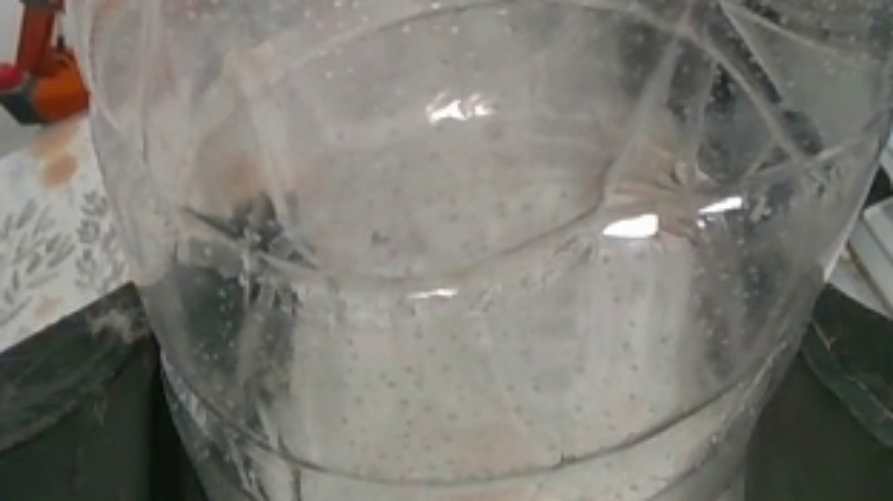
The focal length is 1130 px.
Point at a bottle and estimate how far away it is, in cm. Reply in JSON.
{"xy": [482, 10], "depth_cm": 7.0}
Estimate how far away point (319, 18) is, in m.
0.070
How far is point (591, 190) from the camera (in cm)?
7.1
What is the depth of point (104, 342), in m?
0.097
